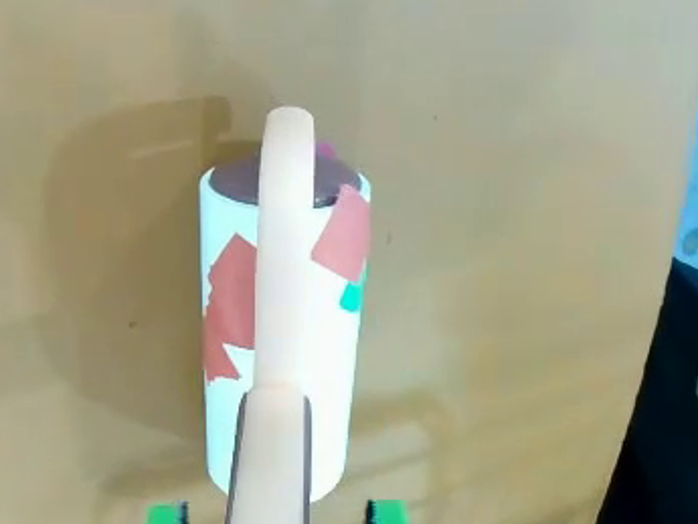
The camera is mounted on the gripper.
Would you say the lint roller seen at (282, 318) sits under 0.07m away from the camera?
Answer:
no
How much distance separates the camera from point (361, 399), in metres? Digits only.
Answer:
0.28
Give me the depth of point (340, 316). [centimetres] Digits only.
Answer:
17
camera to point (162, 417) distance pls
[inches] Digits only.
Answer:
9
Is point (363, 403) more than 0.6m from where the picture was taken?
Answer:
no
